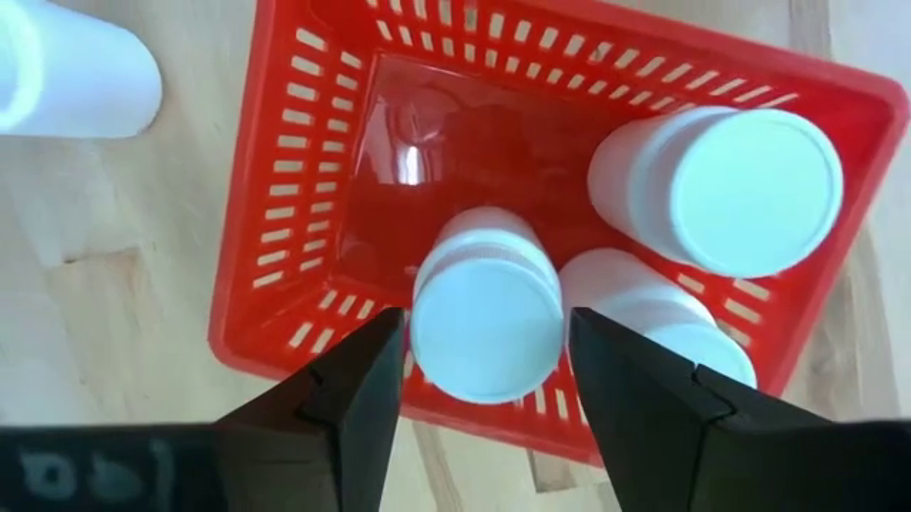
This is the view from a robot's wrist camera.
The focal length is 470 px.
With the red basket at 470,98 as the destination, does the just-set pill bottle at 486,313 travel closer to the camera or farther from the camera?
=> farther
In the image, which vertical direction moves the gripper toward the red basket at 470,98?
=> up
